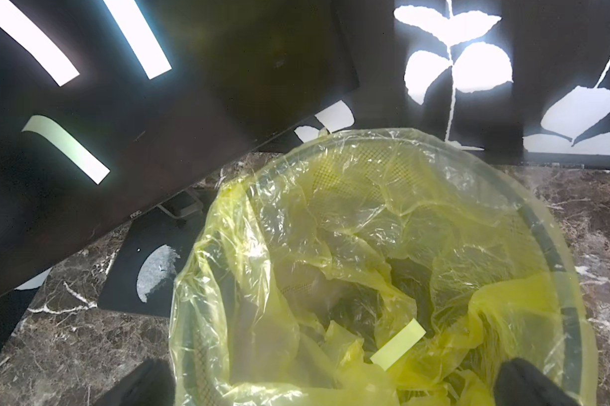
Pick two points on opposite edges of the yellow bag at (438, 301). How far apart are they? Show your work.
Real size ≈ 24.0 cm
Edge pixels: (173, 301), (581, 301)
Size in the image = 581 - 173 = 408 px
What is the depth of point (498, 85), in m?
0.458
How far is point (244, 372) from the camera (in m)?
0.228
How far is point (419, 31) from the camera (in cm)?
42.3
